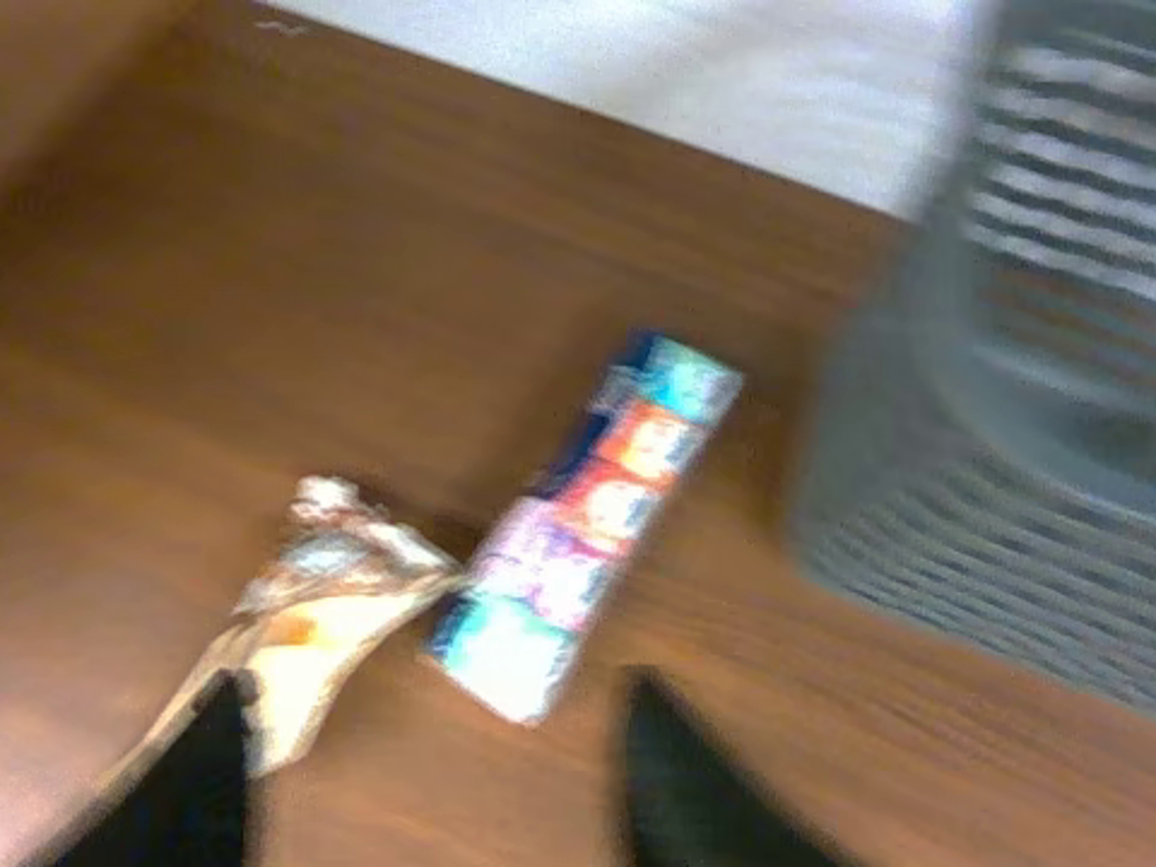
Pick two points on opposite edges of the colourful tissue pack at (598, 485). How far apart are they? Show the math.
Real span ≈ 26.4 cm
Edges: (474, 695), (683, 345)
Apparent span = √((683 − 474)² + (695 − 345)²) = 408 px
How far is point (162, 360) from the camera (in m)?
0.579
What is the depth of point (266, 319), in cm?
59.6
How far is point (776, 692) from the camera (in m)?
0.491
